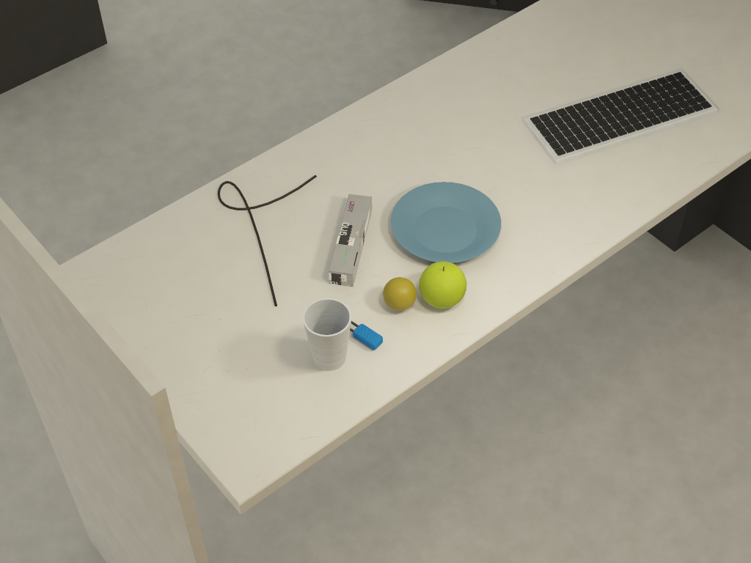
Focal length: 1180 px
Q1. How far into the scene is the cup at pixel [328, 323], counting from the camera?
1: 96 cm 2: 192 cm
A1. 2

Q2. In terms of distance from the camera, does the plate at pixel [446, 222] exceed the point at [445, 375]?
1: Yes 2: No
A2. 2

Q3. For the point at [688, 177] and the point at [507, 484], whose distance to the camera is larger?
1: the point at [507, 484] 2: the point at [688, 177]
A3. 1

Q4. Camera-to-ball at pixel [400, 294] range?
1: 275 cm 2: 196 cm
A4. 2

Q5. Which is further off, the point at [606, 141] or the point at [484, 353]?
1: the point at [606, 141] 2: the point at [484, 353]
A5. 2

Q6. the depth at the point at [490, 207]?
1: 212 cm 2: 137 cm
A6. 1

